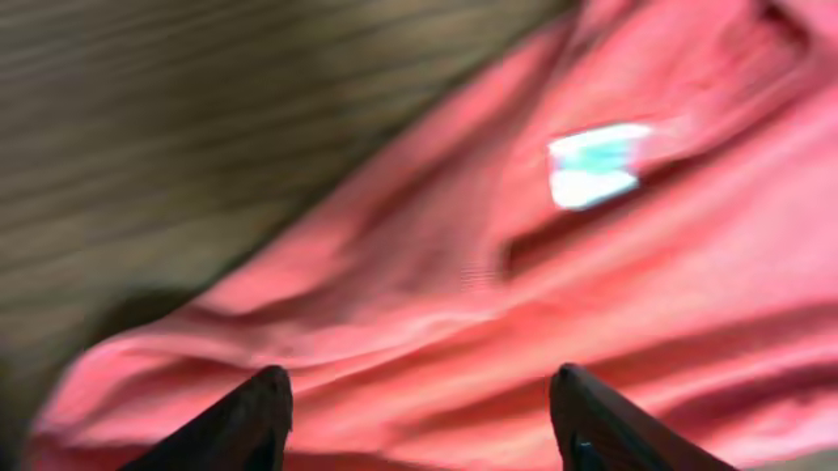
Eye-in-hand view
Fingertips to the red fabric @ (440, 287): how far, in cm? Number only.
Answer: 9.0
